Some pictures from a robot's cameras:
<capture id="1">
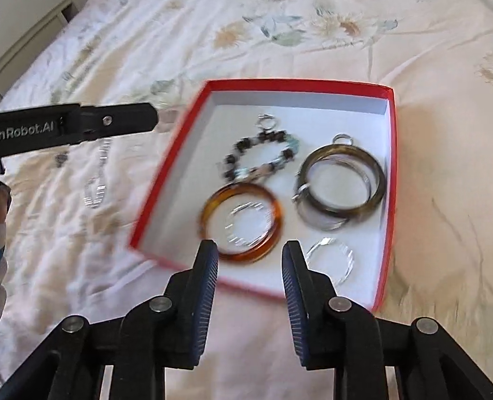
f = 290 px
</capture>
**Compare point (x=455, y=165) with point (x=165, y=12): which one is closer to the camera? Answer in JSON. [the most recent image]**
{"answer": "point (x=455, y=165)"}

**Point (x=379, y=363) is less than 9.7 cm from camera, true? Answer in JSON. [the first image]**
{"answer": true}

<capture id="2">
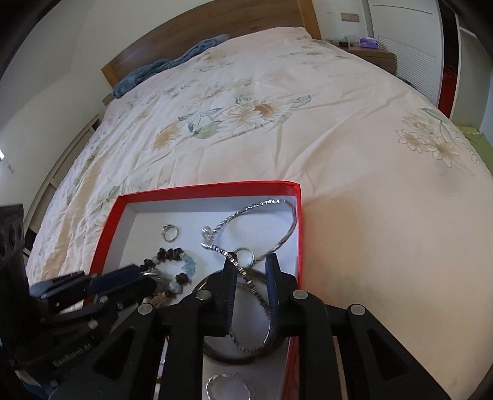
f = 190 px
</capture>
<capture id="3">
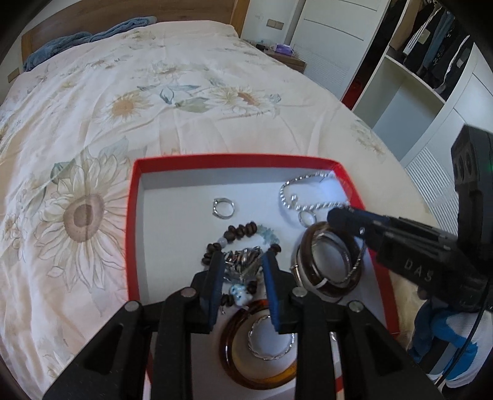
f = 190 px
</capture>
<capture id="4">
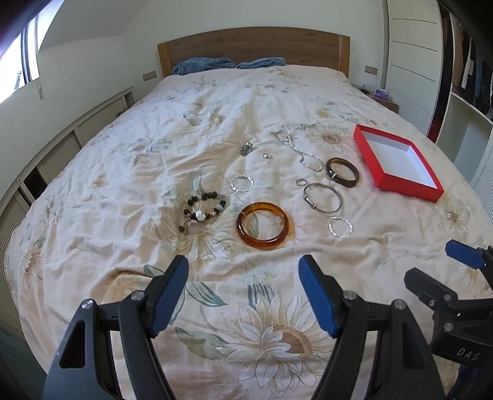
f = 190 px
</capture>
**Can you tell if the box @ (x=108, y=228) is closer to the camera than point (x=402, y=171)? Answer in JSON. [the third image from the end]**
{"answer": false}

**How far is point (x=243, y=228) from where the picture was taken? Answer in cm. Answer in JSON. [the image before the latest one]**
{"answer_cm": 15.7}

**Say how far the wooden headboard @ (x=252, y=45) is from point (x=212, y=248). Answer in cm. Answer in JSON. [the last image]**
{"answer_cm": 183.6}

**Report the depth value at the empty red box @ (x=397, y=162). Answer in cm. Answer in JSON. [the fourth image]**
{"answer_cm": 35.6}

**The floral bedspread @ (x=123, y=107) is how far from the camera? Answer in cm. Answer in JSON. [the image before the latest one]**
{"answer_cm": 22.1}

